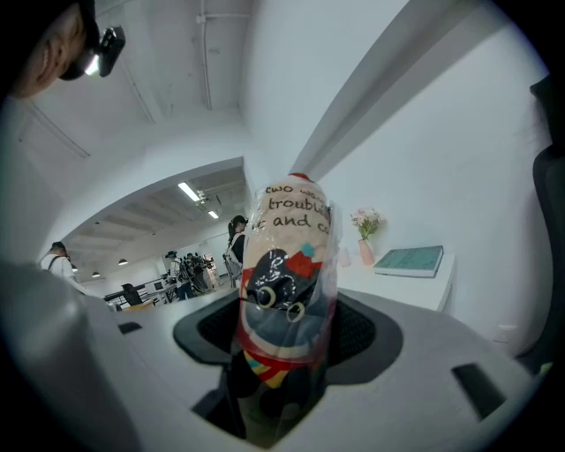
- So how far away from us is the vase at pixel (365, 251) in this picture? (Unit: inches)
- 23.4 in
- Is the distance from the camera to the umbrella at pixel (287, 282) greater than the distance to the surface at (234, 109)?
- No
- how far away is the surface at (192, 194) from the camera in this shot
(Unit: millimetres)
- 3121 mm
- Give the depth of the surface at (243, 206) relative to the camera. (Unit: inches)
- 199.1 in
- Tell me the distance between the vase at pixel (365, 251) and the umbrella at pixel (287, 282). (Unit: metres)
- 0.682 m
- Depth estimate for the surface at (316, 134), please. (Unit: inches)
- 24.0 in
